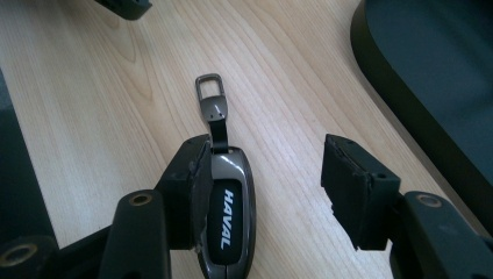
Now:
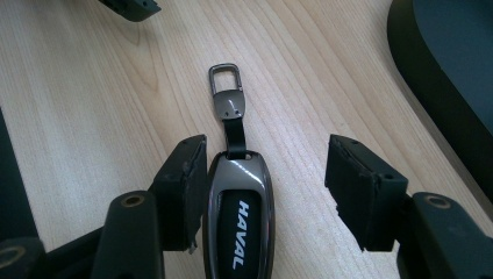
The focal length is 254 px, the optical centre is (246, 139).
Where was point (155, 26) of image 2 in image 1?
[148, 43]
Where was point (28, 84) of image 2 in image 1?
[41, 100]
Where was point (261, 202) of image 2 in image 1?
[242, 190]
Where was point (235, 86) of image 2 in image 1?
[219, 93]
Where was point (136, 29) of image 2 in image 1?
[132, 47]
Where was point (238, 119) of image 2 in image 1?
[222, 120]
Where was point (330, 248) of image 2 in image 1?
[307, 228]
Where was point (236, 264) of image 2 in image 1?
[224, 244]
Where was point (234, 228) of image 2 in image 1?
[220, 213]
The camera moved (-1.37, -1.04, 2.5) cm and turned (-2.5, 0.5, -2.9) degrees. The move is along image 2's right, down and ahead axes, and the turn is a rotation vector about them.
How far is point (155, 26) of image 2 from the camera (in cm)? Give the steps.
Same point in image 1: (148, 43)
Lens distortion: small
Corrected for the turn = (148, 43) rotated by (2.5, -0.5, 2.9) degrees = (149, 25)
Parallax in x = 149 − 155 = -6 px, too small to triangulate
Depth by eye ≈ 18.8 cm
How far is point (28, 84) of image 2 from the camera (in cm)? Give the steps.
Same point in image 1: (41, 100)
Lens distortion: small
Corrected for the turn = (41, 100) rotated by (2.5, -0.5, 2.9) degrees = (38, 78)
Parallax in x = 38 − 28 = 10 px
Pixels from centre = 38 − 246 = -208 px
Depth = (focal length × move right − pixels from centre × move ahead) / parallax = (254 × (-1.37) − (-208) × 2.5) / 10 = (-347.98 − (-520)) / 10 = 172.02 / 10 = 17.2 cm
